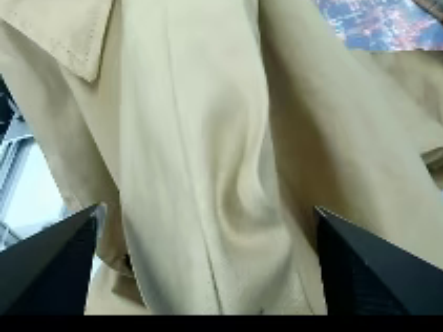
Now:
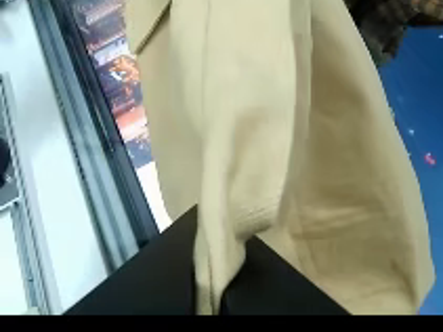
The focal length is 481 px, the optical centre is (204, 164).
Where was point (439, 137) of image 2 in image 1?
out of view
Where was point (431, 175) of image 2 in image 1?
out of view
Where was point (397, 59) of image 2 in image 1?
out of view
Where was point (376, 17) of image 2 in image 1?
out of view
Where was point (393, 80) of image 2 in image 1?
out of view
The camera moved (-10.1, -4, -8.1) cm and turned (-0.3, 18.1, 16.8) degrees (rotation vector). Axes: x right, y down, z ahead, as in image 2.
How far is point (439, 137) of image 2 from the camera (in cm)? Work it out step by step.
Match in image 1: out of view, so can't triangulate
Depth by eye ~ 54.2 cm
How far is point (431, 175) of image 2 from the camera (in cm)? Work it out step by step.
Match in image 1: out of view, so can't triangulate
Depth by eye ~ 51.9 cm
